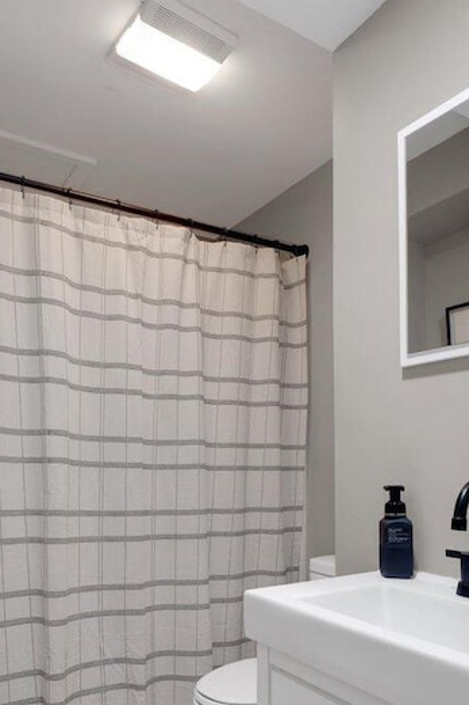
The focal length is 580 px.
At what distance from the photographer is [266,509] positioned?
93.1 inches

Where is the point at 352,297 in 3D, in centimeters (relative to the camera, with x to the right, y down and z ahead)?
(31, -13, 158)

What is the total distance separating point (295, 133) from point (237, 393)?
100 centimetres

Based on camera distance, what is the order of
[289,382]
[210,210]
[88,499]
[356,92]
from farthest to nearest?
[210,210], [289,382], [88,499], [356,92]

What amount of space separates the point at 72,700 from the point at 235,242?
183 cm

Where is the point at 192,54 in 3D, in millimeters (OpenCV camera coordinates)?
(-123, -861, 1967)

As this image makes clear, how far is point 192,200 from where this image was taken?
2929 mm

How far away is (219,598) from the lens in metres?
2.21

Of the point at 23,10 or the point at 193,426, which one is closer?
the point at 23,10

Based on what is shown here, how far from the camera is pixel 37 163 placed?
2.54 m

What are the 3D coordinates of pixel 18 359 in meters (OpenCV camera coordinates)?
(-0.70, 0.04, 1.95)

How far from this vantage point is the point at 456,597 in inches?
42.5

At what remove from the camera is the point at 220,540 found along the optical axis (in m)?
2.25

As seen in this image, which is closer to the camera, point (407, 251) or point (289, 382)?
point (407, 251)

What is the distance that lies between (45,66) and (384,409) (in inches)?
59.1

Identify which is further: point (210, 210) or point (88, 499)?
point (210, 210)

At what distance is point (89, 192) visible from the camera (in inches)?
111

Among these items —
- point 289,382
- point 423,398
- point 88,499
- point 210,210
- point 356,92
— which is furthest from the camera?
point 210,210

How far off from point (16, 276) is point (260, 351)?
974 millimetres

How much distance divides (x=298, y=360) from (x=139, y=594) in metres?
1.18

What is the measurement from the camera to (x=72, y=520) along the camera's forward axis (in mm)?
1915

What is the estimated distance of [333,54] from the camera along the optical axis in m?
1.83

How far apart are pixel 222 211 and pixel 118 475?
1.54 metres
